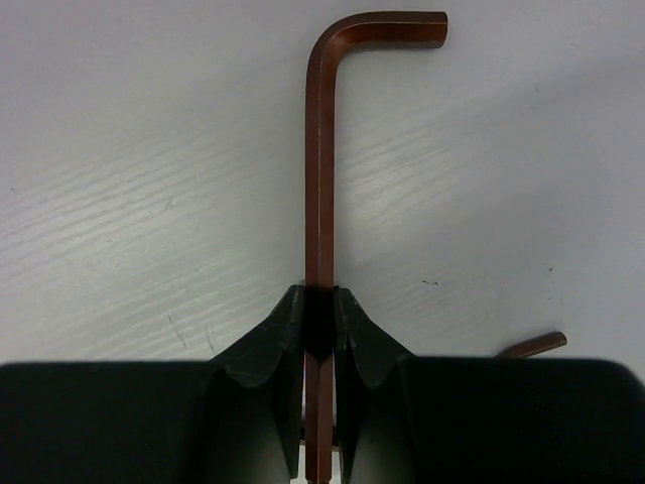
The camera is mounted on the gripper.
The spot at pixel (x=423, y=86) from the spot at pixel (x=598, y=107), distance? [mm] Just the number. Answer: 65
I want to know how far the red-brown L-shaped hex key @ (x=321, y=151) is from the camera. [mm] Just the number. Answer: 138
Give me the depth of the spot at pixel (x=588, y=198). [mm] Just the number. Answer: 148
